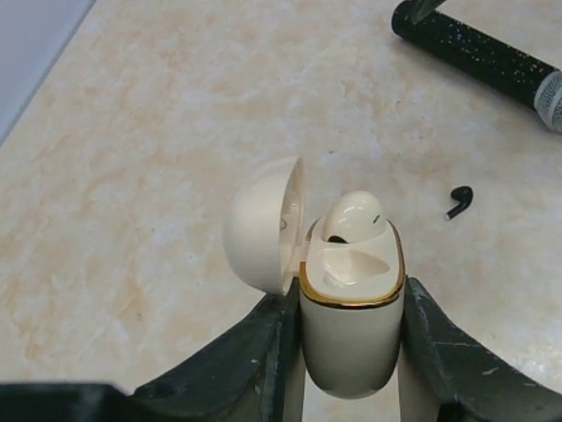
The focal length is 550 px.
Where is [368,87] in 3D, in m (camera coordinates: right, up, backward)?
(0.088, 0.124, -0.545)

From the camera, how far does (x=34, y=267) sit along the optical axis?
0.543m

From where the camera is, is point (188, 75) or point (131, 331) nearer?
point (131, 331)

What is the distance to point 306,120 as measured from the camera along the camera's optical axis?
0.545 m

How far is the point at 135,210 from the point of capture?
546 mm

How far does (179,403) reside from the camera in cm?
6.9

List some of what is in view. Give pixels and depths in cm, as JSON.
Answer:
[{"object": "cream case", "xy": [351, 336], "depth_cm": 10.7}, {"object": "white bud", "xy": [358, 217], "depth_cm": 12.6}, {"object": "lid", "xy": [264, 228], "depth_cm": 10.7}]

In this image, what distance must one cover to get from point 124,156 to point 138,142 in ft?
0.068

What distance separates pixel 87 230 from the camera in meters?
0.550

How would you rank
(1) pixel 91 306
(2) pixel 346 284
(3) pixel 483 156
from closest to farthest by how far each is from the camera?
(2) pixel 346 284
(3) pixel 483 156
(1) pixel 91 306

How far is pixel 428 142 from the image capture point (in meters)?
0.483

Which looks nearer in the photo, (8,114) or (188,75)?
(188,75)

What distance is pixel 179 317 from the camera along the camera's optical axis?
0.459 meters

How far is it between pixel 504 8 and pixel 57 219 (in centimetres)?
50.7

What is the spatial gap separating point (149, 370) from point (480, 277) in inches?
10.47

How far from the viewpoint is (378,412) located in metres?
0.364

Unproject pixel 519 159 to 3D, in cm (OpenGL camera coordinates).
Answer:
(20.2, 4.4, -44.2)

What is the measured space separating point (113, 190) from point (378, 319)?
50.2 centimetres
